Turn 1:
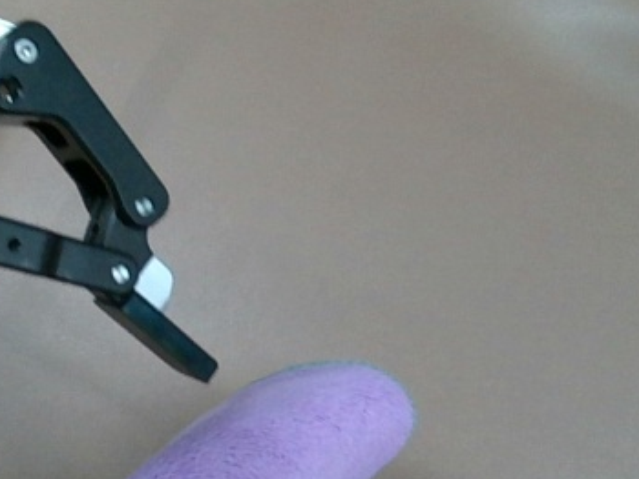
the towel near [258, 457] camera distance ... 6 inches
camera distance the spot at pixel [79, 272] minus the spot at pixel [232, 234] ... -14 inches
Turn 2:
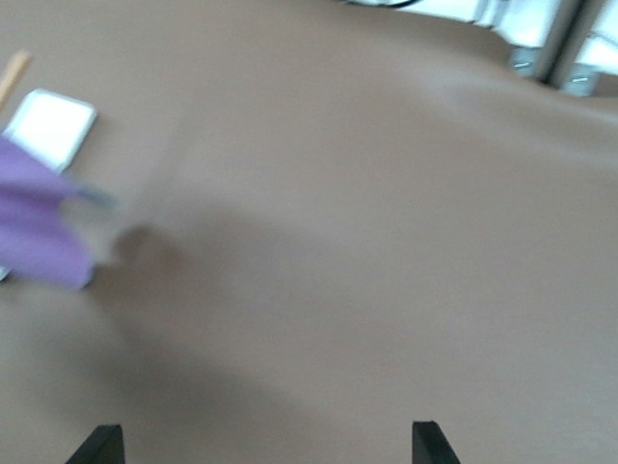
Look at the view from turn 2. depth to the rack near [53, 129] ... 24 inches
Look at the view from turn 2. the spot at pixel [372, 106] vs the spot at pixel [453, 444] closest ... the spot at pixel [453, 444]
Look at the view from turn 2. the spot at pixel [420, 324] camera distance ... 18 inches
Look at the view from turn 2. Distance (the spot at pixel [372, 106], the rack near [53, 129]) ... 16 inches
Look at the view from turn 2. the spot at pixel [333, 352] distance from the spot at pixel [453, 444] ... 5 inches
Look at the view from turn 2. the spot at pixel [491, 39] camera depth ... 21 inches
